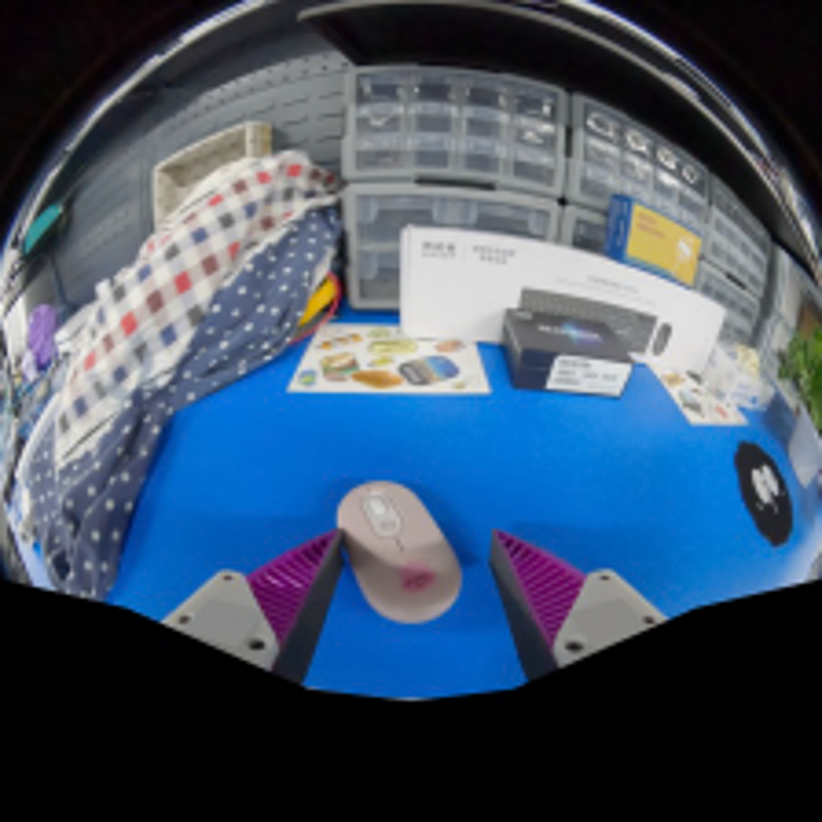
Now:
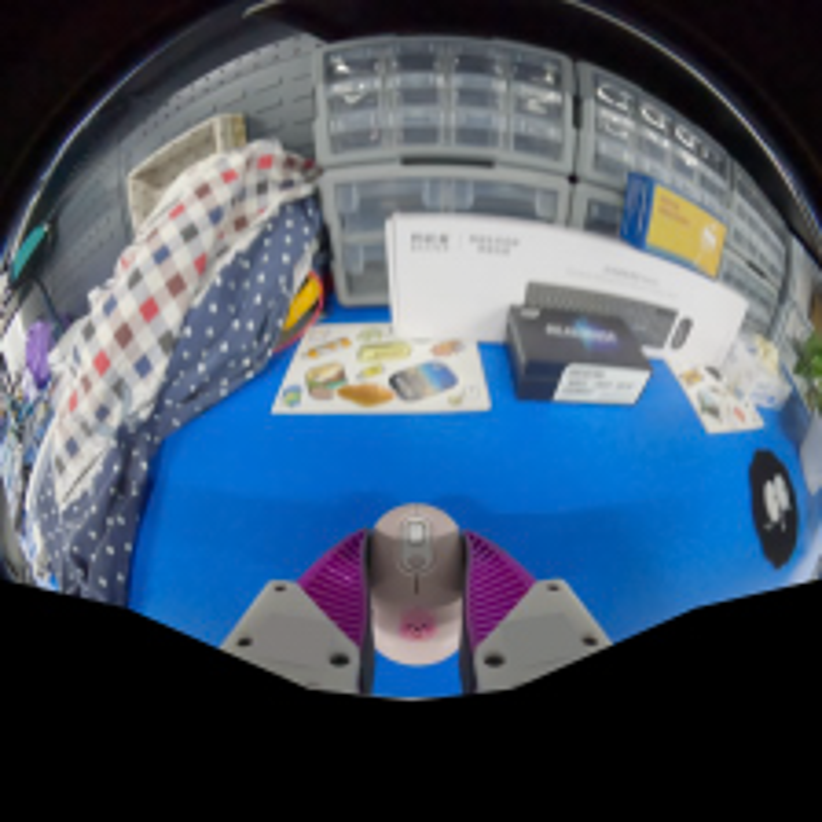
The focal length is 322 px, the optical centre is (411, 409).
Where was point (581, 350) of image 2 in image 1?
[570, 344]
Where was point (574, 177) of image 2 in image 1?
[563, 200]
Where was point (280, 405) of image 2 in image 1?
[296, 385]
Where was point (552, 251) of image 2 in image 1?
[543, 261]
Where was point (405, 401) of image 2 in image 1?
[413, 385]
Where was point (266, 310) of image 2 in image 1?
[289, 299]
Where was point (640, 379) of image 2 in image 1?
[623, 372]
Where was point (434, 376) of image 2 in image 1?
[439, 366]
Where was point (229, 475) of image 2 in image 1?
[243, 441]
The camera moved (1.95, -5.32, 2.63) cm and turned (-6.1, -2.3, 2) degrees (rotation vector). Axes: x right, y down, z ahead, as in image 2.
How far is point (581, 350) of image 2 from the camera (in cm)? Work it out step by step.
Same point in image 1: (570, 344)
Lens distortion: too large to triangulate
Depth by eye ≈ 26.9 cm
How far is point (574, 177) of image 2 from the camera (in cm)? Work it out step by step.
Same point in image 1: (563, 200)
Lens distortion: too large to triangulate
Depth by eye ≈ 25.5 cm
